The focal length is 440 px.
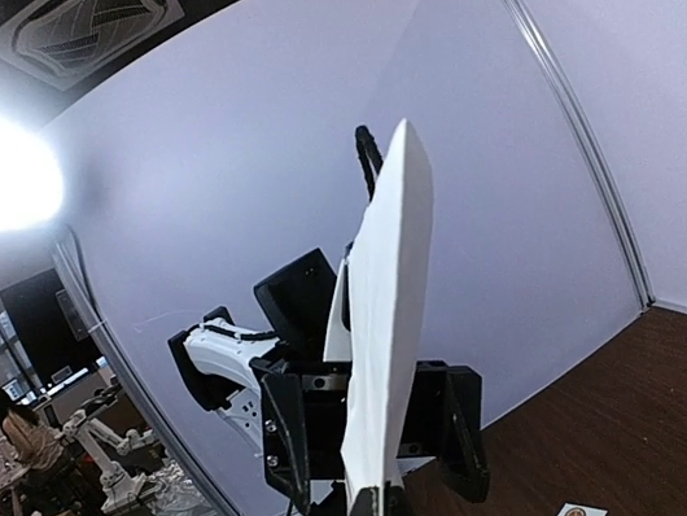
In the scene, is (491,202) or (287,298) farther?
(491,202)

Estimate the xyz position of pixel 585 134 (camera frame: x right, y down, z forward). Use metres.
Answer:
(0.493, -0.260, 0.787)

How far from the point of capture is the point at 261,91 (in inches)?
28.91

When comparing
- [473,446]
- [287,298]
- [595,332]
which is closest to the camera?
[473,446]

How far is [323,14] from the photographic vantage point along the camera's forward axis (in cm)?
73.5

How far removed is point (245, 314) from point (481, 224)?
1.506 feet

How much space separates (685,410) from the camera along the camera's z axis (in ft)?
1.588

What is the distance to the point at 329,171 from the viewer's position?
757 millimetres

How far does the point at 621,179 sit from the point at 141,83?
3.115 ft

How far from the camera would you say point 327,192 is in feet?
2.491

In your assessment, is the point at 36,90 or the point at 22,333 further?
the point at 36,90

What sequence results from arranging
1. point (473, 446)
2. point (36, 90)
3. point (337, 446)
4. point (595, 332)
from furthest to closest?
point (36, 90) → point (595, 332) → point (337, 446) → point (473, 446)

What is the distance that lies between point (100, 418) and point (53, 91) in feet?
6.786

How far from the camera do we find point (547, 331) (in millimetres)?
819

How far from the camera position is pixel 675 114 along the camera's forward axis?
1.788 ft

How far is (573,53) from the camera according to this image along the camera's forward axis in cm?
71.4

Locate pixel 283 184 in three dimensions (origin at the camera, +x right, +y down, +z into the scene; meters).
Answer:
(-0.105, -0.126, 0.751)

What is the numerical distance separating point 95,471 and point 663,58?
3998 millimetres

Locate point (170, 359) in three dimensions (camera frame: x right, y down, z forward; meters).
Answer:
(-0.317, 0.182, 0.748)

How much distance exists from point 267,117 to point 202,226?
22.0cm

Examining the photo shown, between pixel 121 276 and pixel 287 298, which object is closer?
pixel 287 298

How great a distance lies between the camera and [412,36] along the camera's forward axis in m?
0.755

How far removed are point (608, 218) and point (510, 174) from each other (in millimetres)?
261
